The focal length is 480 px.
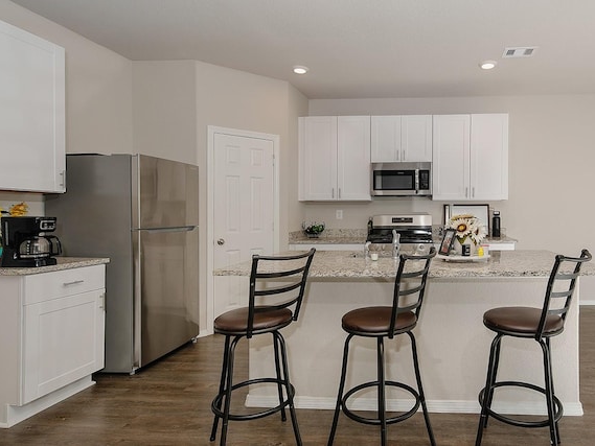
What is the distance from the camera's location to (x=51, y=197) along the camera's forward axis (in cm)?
348

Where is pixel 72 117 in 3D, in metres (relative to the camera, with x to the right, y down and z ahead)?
(-1.80, -0.84, 3.86)

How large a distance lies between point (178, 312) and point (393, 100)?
145 inches

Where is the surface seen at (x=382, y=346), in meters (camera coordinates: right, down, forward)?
(0.39, 0.57, 2.22)

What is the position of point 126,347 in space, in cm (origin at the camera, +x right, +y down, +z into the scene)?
(-123, 89, 346)

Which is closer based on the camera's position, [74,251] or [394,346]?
[394,346]

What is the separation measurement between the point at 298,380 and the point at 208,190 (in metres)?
2.28

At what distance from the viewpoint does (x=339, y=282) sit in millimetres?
2802

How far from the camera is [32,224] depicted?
283 cm

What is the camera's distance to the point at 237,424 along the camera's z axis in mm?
2653

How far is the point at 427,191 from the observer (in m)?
5.47

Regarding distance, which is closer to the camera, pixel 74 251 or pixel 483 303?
pixel 483 303

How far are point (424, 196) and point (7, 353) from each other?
458 centimetres

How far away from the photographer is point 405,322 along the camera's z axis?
7.61 ft

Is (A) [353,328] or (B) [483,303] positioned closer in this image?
(A) [353,328]

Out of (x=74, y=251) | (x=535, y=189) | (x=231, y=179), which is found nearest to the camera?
(x=74, y=251)

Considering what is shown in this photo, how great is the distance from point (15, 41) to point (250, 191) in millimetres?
2478

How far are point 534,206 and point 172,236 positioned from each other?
4.36 meters

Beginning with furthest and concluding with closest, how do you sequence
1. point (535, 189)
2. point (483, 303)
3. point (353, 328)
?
point (535, 189) → point (483, 303) → point (353, 328)

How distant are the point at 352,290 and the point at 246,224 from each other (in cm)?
225

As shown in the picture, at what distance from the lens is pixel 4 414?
264cm

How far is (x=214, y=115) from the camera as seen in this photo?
4620 mm

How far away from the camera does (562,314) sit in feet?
7.80
